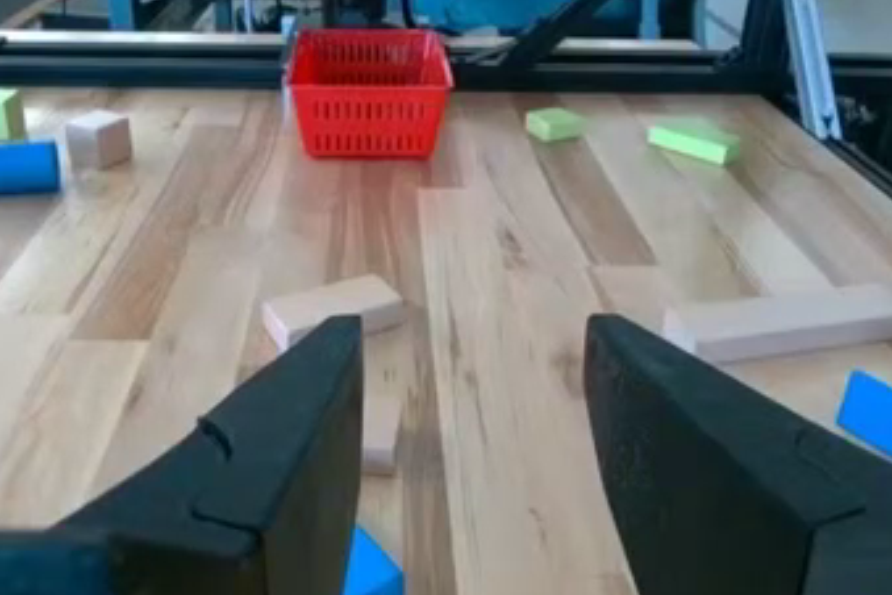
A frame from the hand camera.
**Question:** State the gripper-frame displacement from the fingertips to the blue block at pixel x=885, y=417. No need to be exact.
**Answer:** right by 7 inches / down by 5 inches / forward by 8 inches

